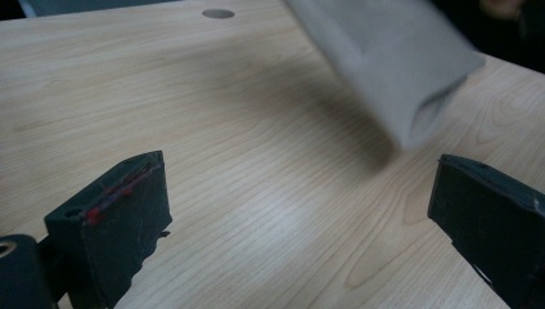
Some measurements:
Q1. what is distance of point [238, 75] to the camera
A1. 11.5 inches from the camera.

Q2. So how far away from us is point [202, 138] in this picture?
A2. That's 8.3 inches.

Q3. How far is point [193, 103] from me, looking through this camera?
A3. 9.7 inches.

